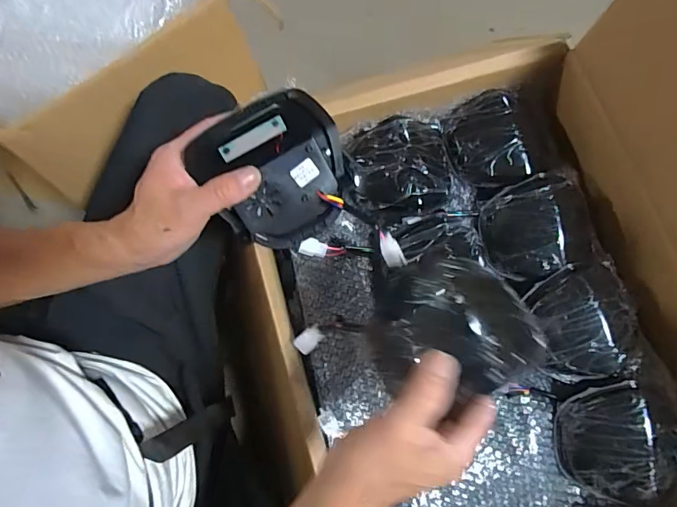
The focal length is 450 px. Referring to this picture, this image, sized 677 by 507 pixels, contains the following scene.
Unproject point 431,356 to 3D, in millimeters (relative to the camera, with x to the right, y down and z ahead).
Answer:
(66, 73, 320)

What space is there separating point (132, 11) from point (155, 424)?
525mm

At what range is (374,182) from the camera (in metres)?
0.53

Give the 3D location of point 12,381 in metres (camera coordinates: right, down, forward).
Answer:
(-0.221, 0.086, 0.305)

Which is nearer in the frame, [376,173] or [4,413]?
[4,413]

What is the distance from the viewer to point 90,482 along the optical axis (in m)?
0.31

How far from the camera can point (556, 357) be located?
19.38 inches

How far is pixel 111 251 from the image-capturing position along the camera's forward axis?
36.3 cm

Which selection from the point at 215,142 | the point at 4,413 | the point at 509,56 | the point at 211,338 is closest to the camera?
the point at 4,413

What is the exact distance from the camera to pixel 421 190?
52.0cm

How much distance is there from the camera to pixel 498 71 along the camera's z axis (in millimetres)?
539

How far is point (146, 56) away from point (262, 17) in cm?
21.2

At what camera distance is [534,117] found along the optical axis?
591mm

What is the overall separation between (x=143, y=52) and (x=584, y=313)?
58.8 centimetres

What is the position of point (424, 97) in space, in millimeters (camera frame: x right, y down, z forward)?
(105, -188, 546)

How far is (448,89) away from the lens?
0.55 metres

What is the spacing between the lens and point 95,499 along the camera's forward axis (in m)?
0.30

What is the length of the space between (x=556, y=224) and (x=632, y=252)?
5.14 inches

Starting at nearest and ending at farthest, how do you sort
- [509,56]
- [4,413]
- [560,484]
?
[4,413], [560,484], [509,56]

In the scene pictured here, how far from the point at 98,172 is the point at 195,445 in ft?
1.25

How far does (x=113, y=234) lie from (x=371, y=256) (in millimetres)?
272

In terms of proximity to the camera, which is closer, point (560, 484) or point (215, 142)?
point (215, 142)

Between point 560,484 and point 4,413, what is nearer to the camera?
point 4,413
